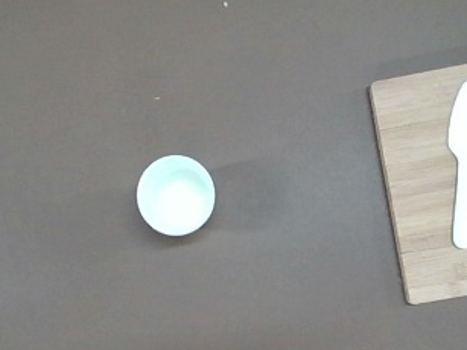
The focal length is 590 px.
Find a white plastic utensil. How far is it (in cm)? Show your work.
Pixel: (458, 134)
Edge pixels: (460, 89), (462, 248)
Apparent size = sqrt((462 - 460)^2 + (248 - 89)^2) = 159 px
True size ≈ 16.6 cm
Depth = focal length * true size / apparent size = 590 * 16.6 / 159 = 61.6 cm
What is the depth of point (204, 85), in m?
0.64
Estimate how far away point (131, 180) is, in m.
0.65
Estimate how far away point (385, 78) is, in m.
0.63
